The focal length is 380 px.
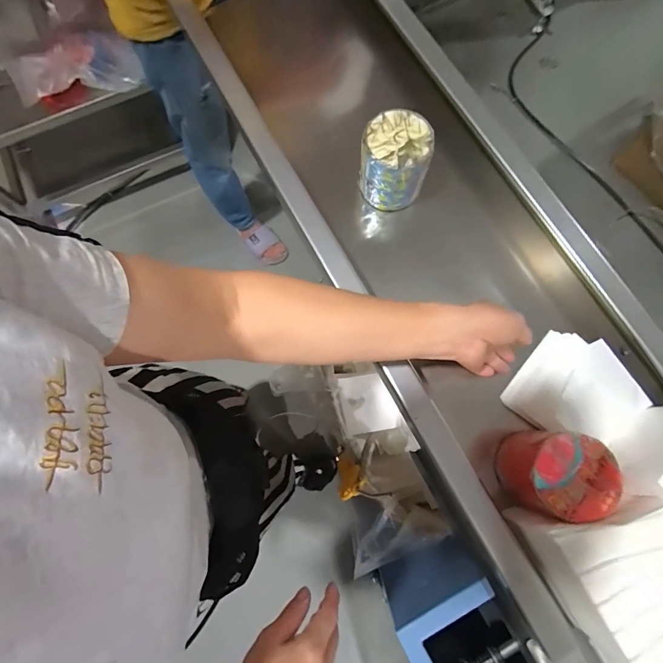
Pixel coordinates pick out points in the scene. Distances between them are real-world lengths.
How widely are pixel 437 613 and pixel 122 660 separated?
0.451m

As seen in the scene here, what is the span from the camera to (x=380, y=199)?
0.518 m

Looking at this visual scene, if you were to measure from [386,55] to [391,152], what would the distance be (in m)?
0.551

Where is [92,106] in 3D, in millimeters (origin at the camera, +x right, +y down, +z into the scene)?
(-728, -684, 1156)

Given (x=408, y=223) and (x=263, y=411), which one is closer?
(x=408, y=223)

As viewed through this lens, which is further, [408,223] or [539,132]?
[539,132]

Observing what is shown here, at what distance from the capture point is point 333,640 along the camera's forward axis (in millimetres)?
360

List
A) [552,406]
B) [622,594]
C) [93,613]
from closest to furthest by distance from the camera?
[93,613]
[622,594]
[552,406]

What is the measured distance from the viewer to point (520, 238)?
0.888 m

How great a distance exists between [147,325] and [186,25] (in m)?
0.667

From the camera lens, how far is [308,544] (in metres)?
1.212

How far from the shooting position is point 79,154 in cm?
134.2

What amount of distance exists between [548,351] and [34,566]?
0.507 metres

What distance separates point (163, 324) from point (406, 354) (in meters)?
0.212

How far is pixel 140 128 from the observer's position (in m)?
1.326

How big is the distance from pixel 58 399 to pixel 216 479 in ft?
1.003

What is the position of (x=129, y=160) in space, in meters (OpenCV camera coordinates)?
(-0.778, -0.659, 1.461)

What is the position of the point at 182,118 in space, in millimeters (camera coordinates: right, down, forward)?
(-344, -493, 879)

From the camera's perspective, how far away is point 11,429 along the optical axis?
16.0 cm

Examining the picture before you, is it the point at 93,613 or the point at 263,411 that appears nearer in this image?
the point at 93,613

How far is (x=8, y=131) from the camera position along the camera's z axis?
114.4 cm

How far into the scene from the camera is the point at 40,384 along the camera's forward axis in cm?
17.2

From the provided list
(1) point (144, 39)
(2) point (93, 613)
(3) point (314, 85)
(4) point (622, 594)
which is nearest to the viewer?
(2) point (93, 613)
